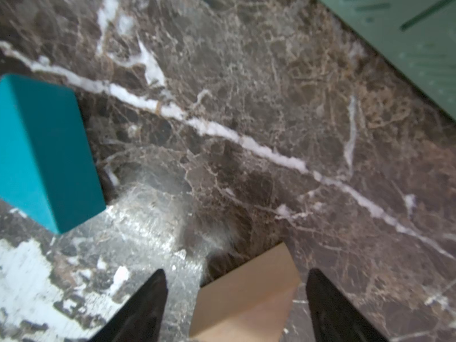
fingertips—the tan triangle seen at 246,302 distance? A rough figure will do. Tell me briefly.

My estimate: 1 cm.

